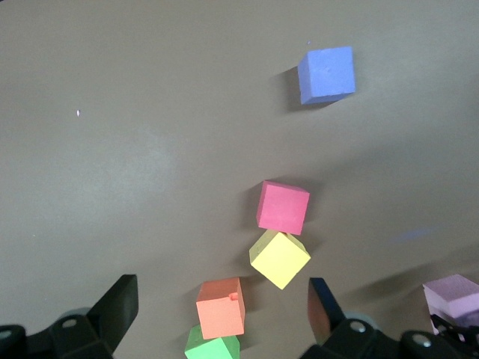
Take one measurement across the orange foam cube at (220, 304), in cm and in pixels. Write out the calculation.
Real size ~ 8.0 cm
Edges: (216, 280), (225, 336)
Size in the image = sqrt((225 - 216)**2 + (336 - 280)**2) = 57 px
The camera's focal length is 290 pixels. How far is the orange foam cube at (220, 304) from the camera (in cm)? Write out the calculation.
Depth = focal length * real size / size in the image = 290 * 8.0 / 57 = 40.7 cm
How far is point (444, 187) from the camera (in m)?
0.455
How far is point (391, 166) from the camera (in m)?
0.451
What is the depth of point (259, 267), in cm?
40.6
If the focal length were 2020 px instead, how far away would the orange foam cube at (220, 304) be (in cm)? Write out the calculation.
Depth = focal length * real size / size in the image = 2020 * 8.0 / 57 = 283.5 cm
